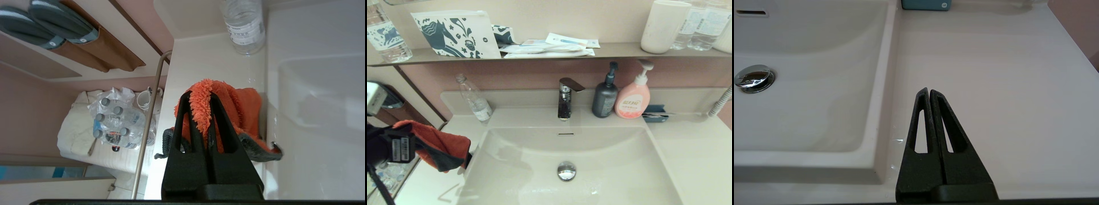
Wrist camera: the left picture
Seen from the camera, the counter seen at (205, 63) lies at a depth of 42.8 cm.
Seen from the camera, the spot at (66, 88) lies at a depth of 117.9 cm.
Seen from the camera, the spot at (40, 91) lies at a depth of 110.5 cm.
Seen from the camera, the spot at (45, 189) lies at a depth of 95.7 cm.
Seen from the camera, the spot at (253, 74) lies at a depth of 37.1 cm.
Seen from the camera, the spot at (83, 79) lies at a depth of 94.3 cm.
